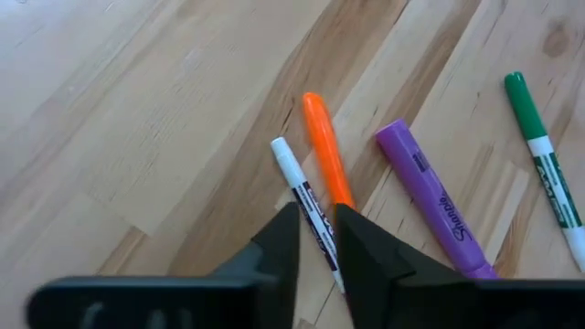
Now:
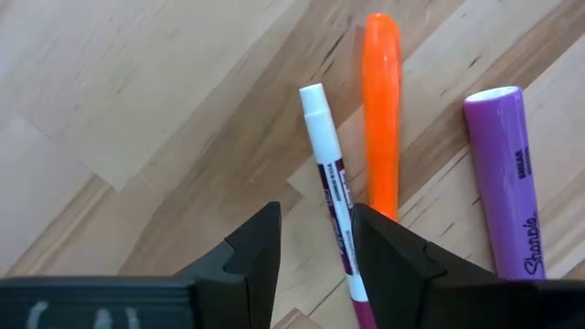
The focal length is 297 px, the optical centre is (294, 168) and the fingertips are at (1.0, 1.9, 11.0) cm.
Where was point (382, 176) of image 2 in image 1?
[337, 186]
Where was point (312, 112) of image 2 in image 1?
[281, 154]
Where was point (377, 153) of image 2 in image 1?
[330, 172]
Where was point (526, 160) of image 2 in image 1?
[421, 160]
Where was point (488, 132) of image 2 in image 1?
[394, 147]
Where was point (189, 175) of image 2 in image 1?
[203, 214]
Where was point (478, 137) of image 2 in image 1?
[391, 153]
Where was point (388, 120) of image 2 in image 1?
[331, 152]
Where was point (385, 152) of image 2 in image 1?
[335, 171]
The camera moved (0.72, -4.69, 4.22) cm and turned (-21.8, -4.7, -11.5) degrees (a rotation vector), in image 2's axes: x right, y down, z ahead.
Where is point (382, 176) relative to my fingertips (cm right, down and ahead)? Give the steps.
Same point in image 1: (337, 186)
Lens distortion: small
Corrected for the turn = (337, 186) rotated by (21.8, 4.7, 11.5) degrees = (372, 81)
Disparity in y = 81 - 176 = -95 px
Pixels from centre = 81 - 168 = -87 px
Depth = (focal length * move down - pixels from centre * move ahead) / disparity = (297 * (-4.69) - (-87) * 4.22) / (-95) = (-1392.93 - (-367.14)) / (-95) = -1025.79 / (-95) = 10.8 cm
Right of the camera = (x - centre x) * depth / focal length = (382 - 294) * 10.8 / 297 = 3.2 cm
Down from the camera = (y - centre y) * depth / focal length = (176 - 168) * 10.8 / 297 = 0.3 cm
Offset = (right, down, depth) - fingertips = (3.2, 0.3, 10.8) - (1.0, 1.9, 11.0) = (2.2, -1.6, -0.2) cm
Between the fingers? maybe
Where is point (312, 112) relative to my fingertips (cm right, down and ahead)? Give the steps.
Same point in image 1: (281, 154)
Lens distortion: small
Corrected for the turn = (281, 154) rotated by (21.8, 4.7, 11.5) degrees = (321, 33)
Disparity in y = 33 - 112 = -79 px
Pixels from centre = 33 - 168 = -135 px
Depth = (focal length * move down - pixels from centre * move ahead) / disparity = (297 * (-4.69) - (-135) * 4.22) / (-79) = (-1392.93 - (-569.7)) / (-79) = -823.23 / (-79) = 10.4 cm
Right of the camera = (x - centre x) * depth / focal length = (312 - 294) * 10.4 / 297 = 0.6 cm
Down from the camera = (y - centre y) * depth / focal length = (112 - 168) * 10.4 / 297 = -2.0 cm
Offset = (right, down, depth) - fingertips = (0.6, -2.0, 10.4) - (1.0, 1.9, 11.0) = (-0.4, -3.9, -0.6) cm
Between the fingers? no
